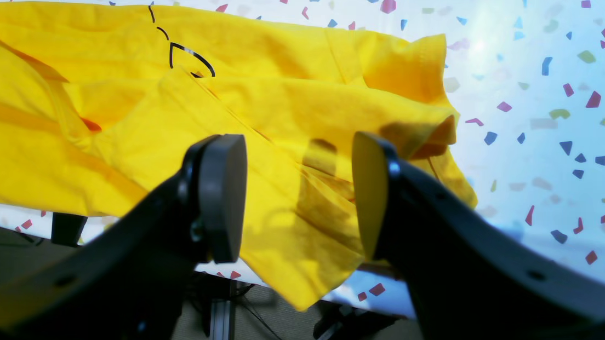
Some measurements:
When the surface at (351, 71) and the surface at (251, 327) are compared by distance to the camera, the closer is the surface at (351, 71).
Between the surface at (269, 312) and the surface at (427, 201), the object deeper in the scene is the surface at (269, 312).
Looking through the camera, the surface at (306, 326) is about 38.5 inches away.
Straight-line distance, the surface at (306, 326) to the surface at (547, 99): 37.5 inches.
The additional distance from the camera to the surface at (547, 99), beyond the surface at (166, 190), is 5.5 inches.
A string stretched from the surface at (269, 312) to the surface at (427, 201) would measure 40.8 inches.
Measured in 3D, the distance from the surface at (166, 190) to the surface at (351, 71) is 7.3 inches.
